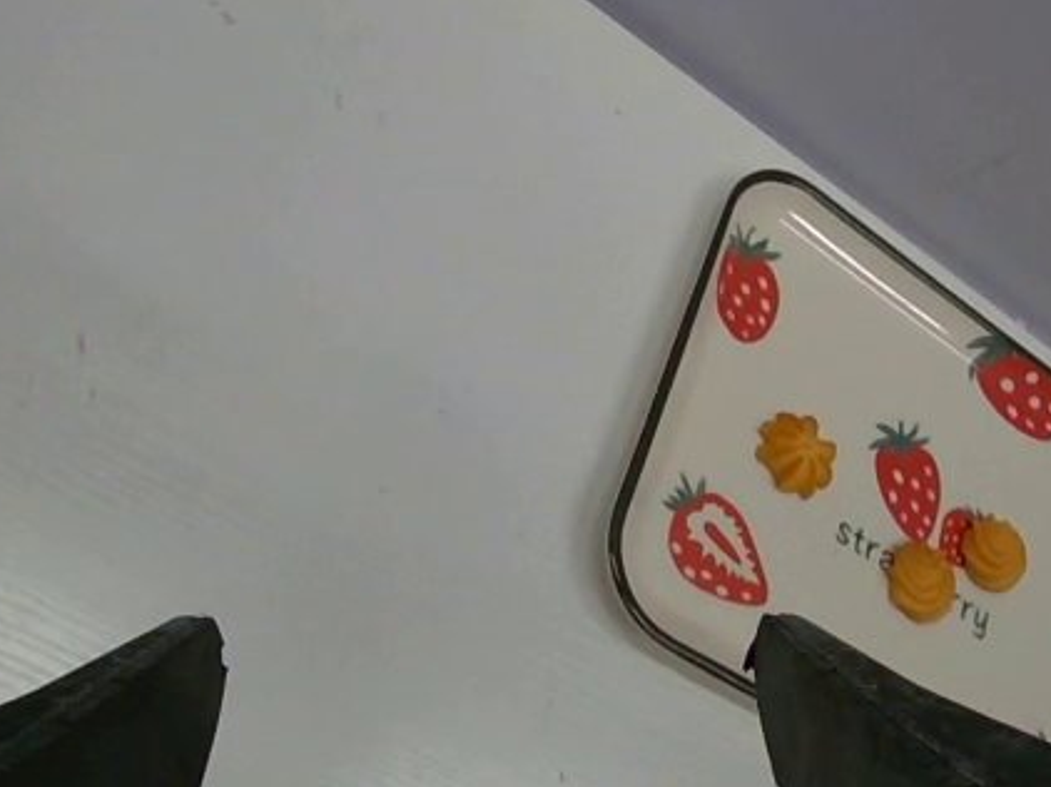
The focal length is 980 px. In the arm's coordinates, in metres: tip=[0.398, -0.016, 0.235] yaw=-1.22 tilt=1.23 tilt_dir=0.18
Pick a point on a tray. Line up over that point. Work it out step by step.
Tray: at (808, 320)
Spot straight below the gripper: (239, 741)
Gap right in the image ≈ 0.263 m
Gap up in the image ≈ 0.219 m
Image right, in the arm's axes = (cos(yaw), sin(yaw)) = (cos(-1.22), sin(-1.22)) = (0.344, -0.939)
Image up, in the arm's axes = (-sin(yaw), cos(yaw)) = (0.939, 0.344)
Move = gap right * image right + gap up * image up = 0.263 * (0.344, -0.939) + 0.219 * (0.939, 0.344) = (0.296, -0.172) m
New position = tip + move = (0.398, -0.016) + (0.296, -0.172) = (0.694, -0.188) m
Distance to move = sqrt(0.296^2 + (-0.172)^2) = 0.342 m
Already lined up (within 0.02 m)? 0.342 >= 0.02, so no
